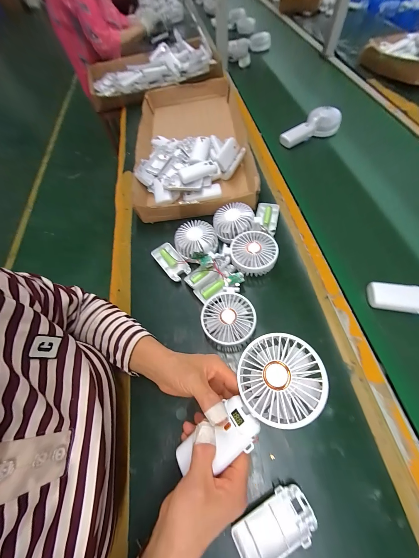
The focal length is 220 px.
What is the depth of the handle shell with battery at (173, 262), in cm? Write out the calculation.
Endpoints: (154, 249), (181, 280)
Actual size ≈ 8.5 cm
Size in the image = √((181 - 154)² + (280 - 249)²) = 41 px
Depth = focal length · actual size / size in the image = 220 · 8.5 / 41 = 45.6 cm
